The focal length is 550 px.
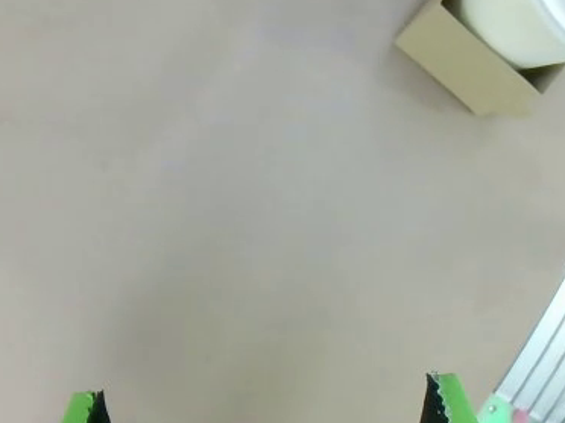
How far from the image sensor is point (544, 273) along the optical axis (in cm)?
40.7

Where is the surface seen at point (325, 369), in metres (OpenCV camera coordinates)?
(0.032, 0.114, 0.388)

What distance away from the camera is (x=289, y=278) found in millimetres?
381

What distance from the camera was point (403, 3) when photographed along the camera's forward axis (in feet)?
1.25

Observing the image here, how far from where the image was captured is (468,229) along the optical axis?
15.60 inches

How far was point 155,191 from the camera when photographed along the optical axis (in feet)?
1.20

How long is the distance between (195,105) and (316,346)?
0.19 metres

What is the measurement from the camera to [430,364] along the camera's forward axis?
1.309 ft

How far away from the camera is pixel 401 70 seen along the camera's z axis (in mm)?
383

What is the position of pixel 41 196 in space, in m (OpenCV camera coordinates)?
(-0.165, -0.012, 0.355)

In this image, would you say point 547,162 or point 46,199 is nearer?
point 46,199

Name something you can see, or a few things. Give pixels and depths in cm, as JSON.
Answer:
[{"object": "carrier", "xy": [463, 56], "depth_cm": 33.2}]

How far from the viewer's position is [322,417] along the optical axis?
391mm

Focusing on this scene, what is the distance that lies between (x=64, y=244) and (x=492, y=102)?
1.022ft

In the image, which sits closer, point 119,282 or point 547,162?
point 119,282

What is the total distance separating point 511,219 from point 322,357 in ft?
0.59

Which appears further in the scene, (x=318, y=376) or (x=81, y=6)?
(x=318, y=376)

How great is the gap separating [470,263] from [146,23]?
0.954 feet
